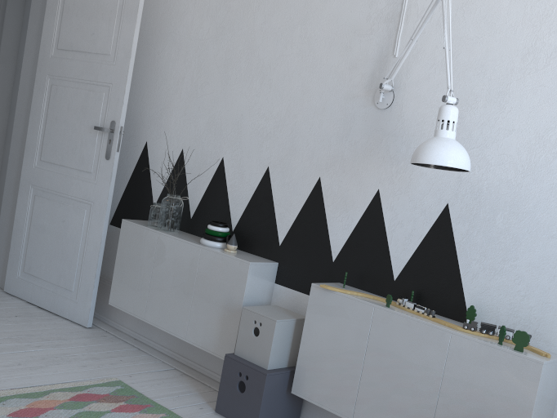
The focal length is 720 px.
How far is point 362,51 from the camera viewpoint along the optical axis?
299 cm

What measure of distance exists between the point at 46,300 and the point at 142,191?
2.77ft

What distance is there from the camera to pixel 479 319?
2.54 meters

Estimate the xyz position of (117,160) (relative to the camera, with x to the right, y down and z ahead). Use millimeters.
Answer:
(-846, -255, 3838)

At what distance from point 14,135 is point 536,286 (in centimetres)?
326

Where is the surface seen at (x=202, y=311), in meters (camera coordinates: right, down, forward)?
(-0.34, 0.47, 3.29)

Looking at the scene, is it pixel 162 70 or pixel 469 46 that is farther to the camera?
pixel 162 70

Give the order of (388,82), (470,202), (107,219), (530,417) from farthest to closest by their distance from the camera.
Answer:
(107,219), (388,82), (470,202), (530,417)

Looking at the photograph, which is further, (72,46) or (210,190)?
(72,46)

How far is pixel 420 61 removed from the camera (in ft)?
9.15

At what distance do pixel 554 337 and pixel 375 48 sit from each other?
4.37ft

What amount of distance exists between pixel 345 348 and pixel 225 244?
34.7 inches

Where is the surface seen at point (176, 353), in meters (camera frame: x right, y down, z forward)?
(-0.51, 0.72, 3.62)

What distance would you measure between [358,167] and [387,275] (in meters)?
0.46

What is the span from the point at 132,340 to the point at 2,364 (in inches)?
30.7

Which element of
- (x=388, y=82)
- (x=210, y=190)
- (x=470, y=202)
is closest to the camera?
(x=470, y=202)

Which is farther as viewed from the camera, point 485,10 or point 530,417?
point 485,10

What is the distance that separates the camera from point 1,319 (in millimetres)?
3775

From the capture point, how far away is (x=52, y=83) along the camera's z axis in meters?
4.15

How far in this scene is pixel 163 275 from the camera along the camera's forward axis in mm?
3499

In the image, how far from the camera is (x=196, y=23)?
373cm

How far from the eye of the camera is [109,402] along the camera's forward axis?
289cm

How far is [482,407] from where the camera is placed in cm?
232
